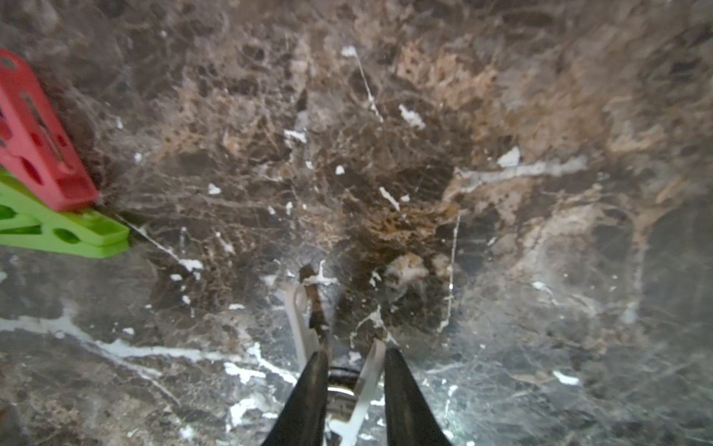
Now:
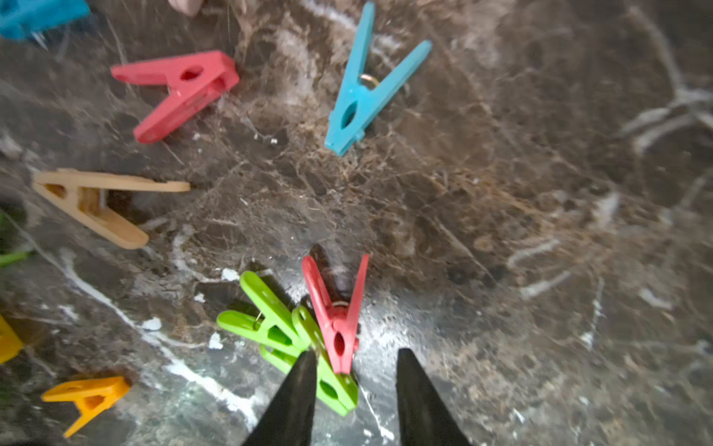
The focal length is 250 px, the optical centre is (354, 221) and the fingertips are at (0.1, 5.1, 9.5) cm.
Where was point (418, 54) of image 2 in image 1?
out of view
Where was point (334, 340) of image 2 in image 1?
[24, 169]
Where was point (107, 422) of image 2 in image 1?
out of view
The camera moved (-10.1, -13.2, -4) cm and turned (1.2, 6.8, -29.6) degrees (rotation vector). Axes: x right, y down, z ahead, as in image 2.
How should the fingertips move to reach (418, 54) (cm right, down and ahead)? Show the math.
In image 1: out of view, so can't triangulate
Depth by eye ≈ 9.8 cm
Right of the camera ≈ 2.5 cm
Down from the camera ≈ -6.1 cm
Offset = (right, down, depth) - fingertips = (2.5, -6.1, 9.8) - (0.1, 5.1, 9.5) = (2.4, -11.2, 0.3) cm
Is that point where the fingertips would close? no
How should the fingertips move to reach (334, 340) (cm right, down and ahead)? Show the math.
In image 1: (24, 169)
Lens distortion: small
With the camera's turn undone = (24, 169) rotated by (-1.2, -6.8, 29.6) degrees = (19, -24)
Shift in y = -24 - 340 = -364 px
Pixels from centre = -24 - 221 = -245 px
Depth = (focal length * move down - pixels from centre * move ahead) / shift = (250 * (-13.2) - (-245) * (-4)) / (-364) = (-3300 - 980) / (-364) = -4280 / (-364) = 11.8 cm
Right of the camera ≈ -1.0 cm
Down from the camera ≈ 5.2 cm
Offset = (right, down, depth) - fingertips = (-1.0, 5.2, 11.8) - (0.1, 5.1, 9.5) = (-1.1, 0.1, 2.3) cm
Is that point where the fingertips would close? no
